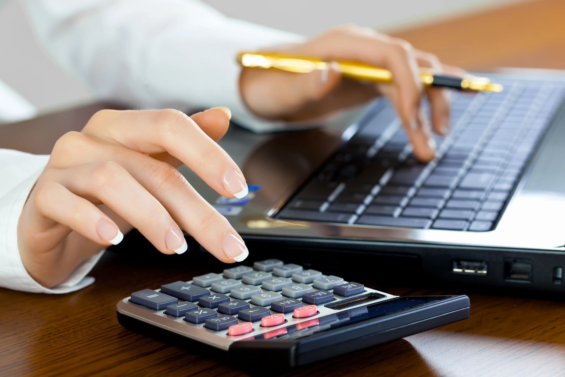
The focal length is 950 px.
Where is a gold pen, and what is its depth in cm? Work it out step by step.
Position in the image: (361, 72)
Edges: (237, 56), (502, 88)
Size in pixels = √((502 - 237)² + (88 - 56)²) = 267 px
Real size ≈ 14.1 cm
Depth = focal length × real size / size in pixels = 950 × 14.1 / 267 = 50.2 cm
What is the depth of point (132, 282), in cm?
35.1
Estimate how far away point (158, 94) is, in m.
0.583
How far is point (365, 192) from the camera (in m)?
0.380
